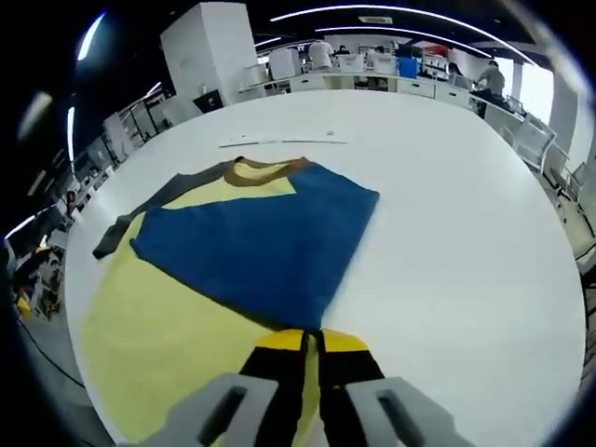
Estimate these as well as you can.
Q1. how far between the blue sleeve at pixel (256,241) and the spot at pixel (168,331)
A1. 12.4 centimeters

Q2. Which is nearer to us in this shot, the spot at pixel (402,263) or the spot at pixel (251,120)?
A2. The spot at pixel (402,263)

Q3. How much further away from here is the blue sleeve at pixel (256,241) than the spot at pixel (371,362)?
A3. 10.5 centimeters

